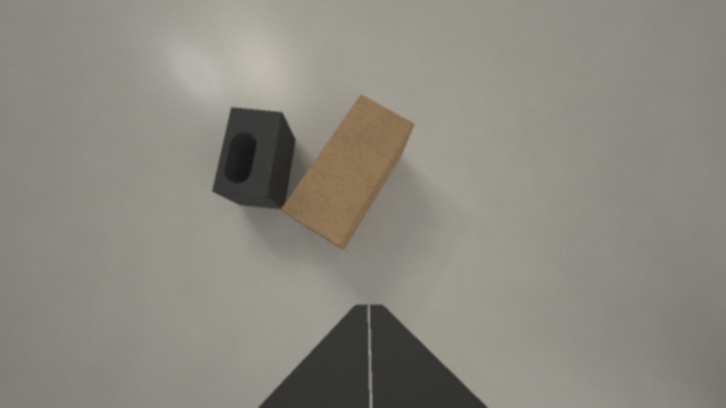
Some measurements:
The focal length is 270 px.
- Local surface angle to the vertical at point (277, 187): 0°
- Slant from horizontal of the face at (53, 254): 0°
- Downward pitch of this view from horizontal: 77°
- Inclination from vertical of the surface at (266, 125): 90°
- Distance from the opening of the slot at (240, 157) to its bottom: 5 cm
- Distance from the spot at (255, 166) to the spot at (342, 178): 8 cm
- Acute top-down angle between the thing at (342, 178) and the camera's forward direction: 27°
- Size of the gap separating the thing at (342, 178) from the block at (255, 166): 2 cm
